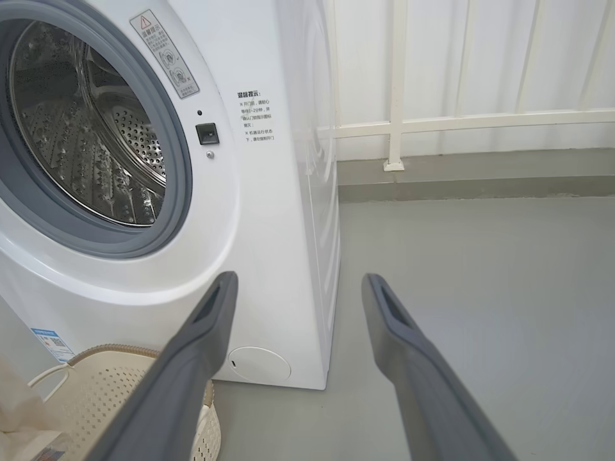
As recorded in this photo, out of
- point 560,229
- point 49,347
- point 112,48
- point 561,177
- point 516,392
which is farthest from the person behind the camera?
point 561,177

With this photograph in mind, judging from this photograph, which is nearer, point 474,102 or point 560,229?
point 560,229

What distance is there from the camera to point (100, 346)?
50.7 centimetres

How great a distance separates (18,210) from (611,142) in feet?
5.56

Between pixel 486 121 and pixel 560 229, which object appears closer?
pixel 560 229

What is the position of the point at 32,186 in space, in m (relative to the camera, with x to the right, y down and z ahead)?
(-0.425, -0.069, 0.452)

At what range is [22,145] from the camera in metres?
0.45

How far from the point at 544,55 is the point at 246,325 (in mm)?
1158

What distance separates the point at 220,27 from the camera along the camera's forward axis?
25.9 cm

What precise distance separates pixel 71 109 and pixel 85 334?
412mm

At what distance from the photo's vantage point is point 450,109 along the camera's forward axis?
1063 mm

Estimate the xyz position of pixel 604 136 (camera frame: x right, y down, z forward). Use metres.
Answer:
(1.055, -0.336, 1.118)

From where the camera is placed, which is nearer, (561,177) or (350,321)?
(350,321)

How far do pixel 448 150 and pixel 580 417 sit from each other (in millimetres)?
947

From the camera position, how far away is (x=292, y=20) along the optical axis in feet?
0.93

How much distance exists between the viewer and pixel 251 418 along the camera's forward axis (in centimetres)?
52.3

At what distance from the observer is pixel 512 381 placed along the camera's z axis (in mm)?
532

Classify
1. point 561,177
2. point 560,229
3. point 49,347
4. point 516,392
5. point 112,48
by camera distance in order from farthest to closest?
point 561,177 → point 560,229 → point 49,347 → point 516,392 → point 112,48

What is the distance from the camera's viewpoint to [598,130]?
110.9 cm

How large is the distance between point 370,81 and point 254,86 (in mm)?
869

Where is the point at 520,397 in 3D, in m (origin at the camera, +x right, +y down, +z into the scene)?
(0.344, 0.269, 0.509)

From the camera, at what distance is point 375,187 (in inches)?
42.70

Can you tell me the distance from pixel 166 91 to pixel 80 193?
34.1 centimetres
